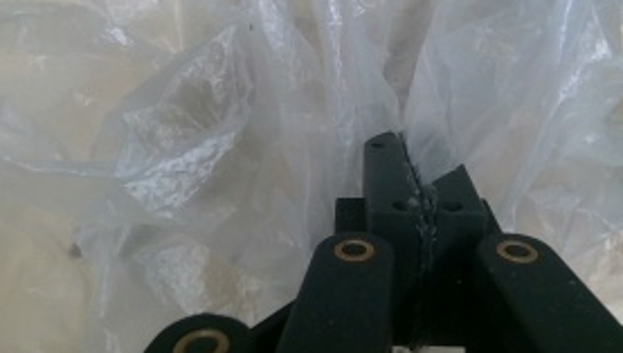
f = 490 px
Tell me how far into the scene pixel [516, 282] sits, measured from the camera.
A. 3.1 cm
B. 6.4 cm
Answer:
B
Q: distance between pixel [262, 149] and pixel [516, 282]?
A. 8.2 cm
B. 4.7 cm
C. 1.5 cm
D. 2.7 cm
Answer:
A
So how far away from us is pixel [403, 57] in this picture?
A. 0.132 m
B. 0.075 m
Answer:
A
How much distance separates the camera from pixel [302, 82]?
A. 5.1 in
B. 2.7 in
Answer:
A
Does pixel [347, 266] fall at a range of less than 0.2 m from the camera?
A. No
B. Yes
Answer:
B
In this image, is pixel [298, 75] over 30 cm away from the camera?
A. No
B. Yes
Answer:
A
